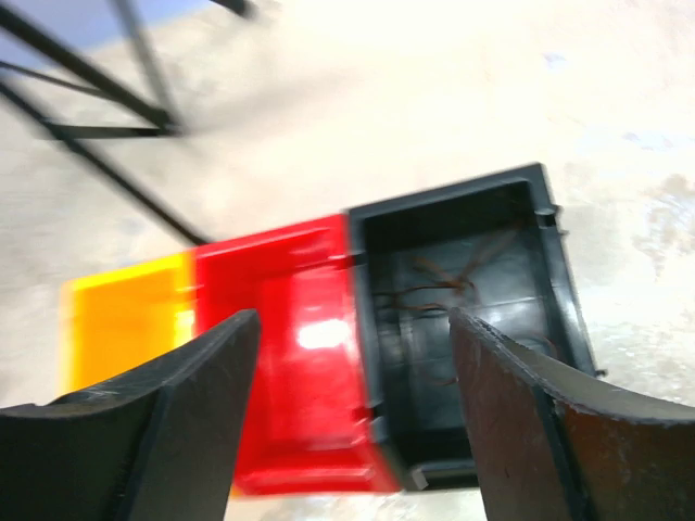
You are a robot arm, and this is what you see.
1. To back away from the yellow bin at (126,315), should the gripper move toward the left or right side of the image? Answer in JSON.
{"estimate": "right"}
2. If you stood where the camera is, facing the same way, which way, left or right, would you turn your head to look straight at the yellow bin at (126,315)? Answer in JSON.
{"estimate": "left"}
